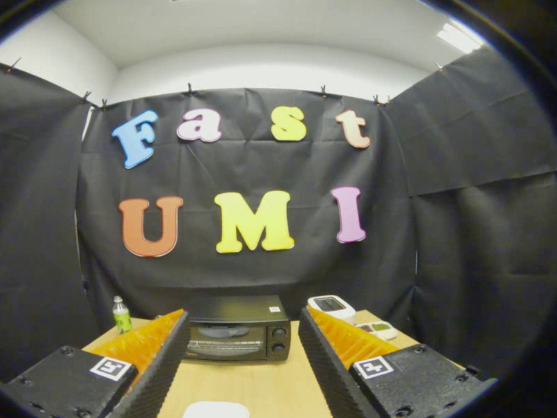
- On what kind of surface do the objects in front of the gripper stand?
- A light wooden tabletop.
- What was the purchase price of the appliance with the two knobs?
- The photo cannot show its price.
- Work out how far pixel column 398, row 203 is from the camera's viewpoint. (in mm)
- 1160 millimetres
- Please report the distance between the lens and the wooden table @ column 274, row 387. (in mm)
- 402 millimetres
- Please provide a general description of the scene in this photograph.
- A gripper with two orange-lined fingers faces a light wooden table that holds a dark toaster oven, a small bottle and some white items. Behind the table, black fabric hangs across the wall, and large colourful letters on it spell "Fast UMI". A white ceiling with a light is visible above.
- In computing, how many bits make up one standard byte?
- Eight bits.
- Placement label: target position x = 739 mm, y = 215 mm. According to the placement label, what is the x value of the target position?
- 739 mm.
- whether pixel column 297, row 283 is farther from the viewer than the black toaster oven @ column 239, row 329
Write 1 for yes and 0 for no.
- 1
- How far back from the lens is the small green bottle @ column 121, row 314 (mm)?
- 543 millimetres
